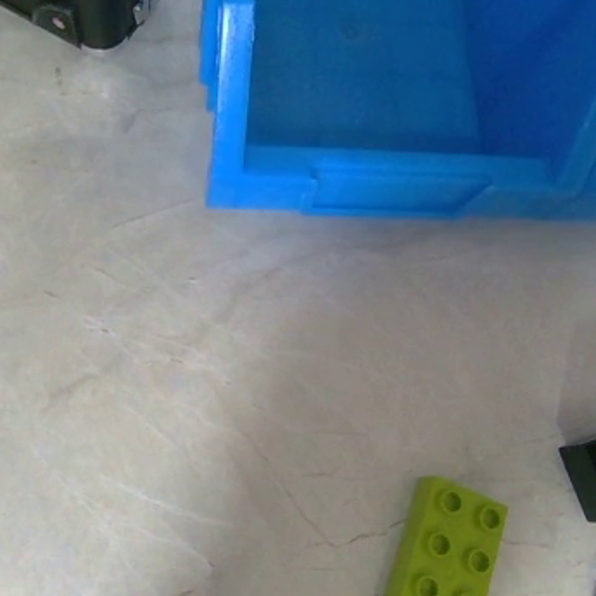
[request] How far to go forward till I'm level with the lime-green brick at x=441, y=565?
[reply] The lime-green brick at x=441, y=565 is 0.104 m ahead.
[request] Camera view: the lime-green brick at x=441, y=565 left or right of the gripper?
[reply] That's right.
